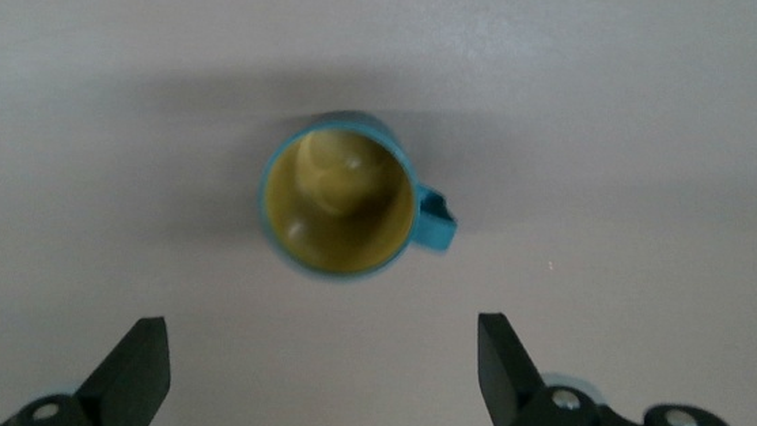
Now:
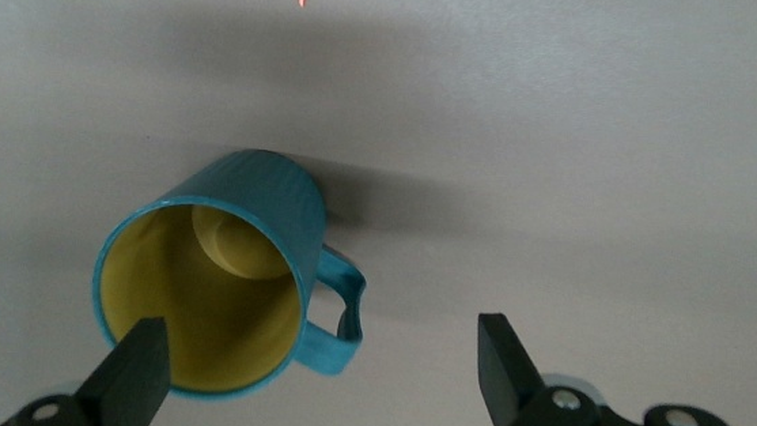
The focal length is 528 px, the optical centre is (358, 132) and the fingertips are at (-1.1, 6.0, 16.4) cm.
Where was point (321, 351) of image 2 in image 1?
[432, 237]
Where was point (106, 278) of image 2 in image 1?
[266, 203]
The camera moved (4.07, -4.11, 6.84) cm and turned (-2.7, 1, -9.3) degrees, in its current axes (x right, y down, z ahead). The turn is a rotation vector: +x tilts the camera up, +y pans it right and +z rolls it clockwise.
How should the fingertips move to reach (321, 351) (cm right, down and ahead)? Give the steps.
Same point in image 1: (432, 237)
Lens distortion: small
With the camera's turn undone = (432, 237) rotated by (2.7, -1, 9.3) degrees = (406, 221)
Shift in y = 221 − 351 = -130 px
Pixels from centre = 221 − 132 = 89 px
Depth = (focal length × move down − pixels from centre × move ahead) / shift = (528 × (-4.11) − 89 × 6.84) / (-130) = (-2170.08 − 608.76) / (-130) = -2778.84 / (-130) = 21.4 cm
Right of the camera = (x − centre x) × depth / focal length = (321 − 358) × 21.4 / 528 = -1.5 cm
Down from the camera = (y − centre y) × depth / focal length = (351 − 132) × 21.4 / 528 = 8.9 cm
From the fingertips = (right, down, depth) − fingertips = (-1.5, 8.9, 21.4) − (-1.1, 6.0, 16.4) = (-0.4, 2.9, 5.0) cm
Between the fingers? no
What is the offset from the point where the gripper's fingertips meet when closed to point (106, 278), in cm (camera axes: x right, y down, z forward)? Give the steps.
Same point in image 1: (266, 203)
Lens distortion: small
With the camera's turn undone = (266, 203) rotated by (2.7, -1, 9.3) degrees = (249, 162)
Shift in x = 249 − 106 = 143 px
Pixels from centre = 249 − 358 = -109 px
Depth = (focal length × move right − pixels from centre × move ahead) / shift = (528 × 4.07 − (-109) × 6.84) / 143 = (2148.96 − (-745.56)) / 143 = 2894.52 / 143 = 20.2 cm
Right of the camera = (x − centre x) × depth / focal length = (106 − 358) × 20.2 / 528 = -9.6 cm
Down from the camera = (y − centre y) × depth / focal length = (278 − 132) × 20.2 / 528 = 5.6 cm
From the fingertips = (right, down, depth) − fingertips = (-9.6, 5.6, 20.2) − (-1.1, 6.0, 16.4) = (-8.5, -0.4, 3.8) cm
Between the fingers? no
